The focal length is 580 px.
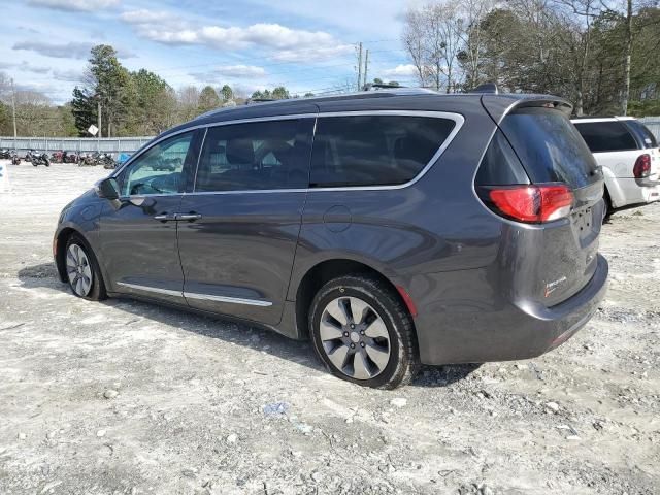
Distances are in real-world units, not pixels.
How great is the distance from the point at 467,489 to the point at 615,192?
8.06 metres

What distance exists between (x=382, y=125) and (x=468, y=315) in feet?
4.17

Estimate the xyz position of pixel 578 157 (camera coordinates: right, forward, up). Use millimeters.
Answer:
(1588, 3699, 578)

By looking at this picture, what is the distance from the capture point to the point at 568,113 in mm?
4012

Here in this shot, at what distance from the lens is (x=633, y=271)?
6535 millimetres

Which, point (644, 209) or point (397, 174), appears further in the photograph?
point (644, 209)

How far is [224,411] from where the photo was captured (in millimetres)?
3455

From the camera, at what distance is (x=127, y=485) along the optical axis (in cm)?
276

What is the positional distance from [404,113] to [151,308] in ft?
10.7

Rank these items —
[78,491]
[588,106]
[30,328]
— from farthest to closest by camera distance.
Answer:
1. [588,106]
2. [30,328]
3. [78,491]

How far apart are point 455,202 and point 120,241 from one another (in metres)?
3.21

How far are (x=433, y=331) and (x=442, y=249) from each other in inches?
19.5

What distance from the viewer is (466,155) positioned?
3201 mm

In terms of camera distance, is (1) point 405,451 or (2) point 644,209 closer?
(1) point 405,451

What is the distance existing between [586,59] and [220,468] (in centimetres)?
3956

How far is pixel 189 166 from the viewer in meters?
4.59

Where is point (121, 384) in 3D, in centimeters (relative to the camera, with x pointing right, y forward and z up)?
(-139, 385, -91)

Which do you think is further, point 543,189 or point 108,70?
point 108,70

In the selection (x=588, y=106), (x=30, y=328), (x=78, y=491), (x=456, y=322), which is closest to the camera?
(x=78, y=491)

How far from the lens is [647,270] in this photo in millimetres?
6582

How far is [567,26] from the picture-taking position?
36.2 metres

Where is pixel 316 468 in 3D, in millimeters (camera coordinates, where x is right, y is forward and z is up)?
(-69, 2871, -1099)

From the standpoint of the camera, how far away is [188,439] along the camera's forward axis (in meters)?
3.15
